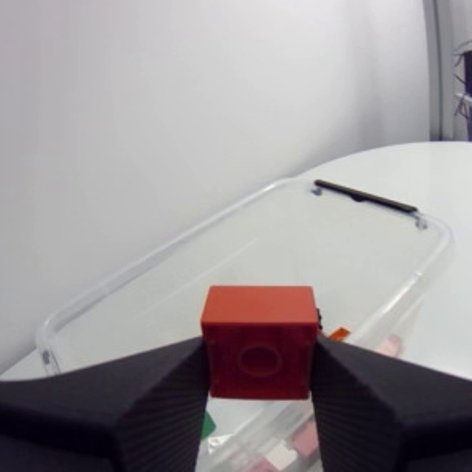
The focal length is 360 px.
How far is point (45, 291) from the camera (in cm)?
48.0
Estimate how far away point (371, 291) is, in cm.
33.4
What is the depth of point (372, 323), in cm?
18.5
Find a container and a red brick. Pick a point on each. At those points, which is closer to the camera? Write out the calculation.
Container: at (402, 242), depth: about 27.8 cm
Red brick: at (259, 342), depth: about 9.3 cm
Comparison: 9.3 < 27.8
Closer to the camera: red brick
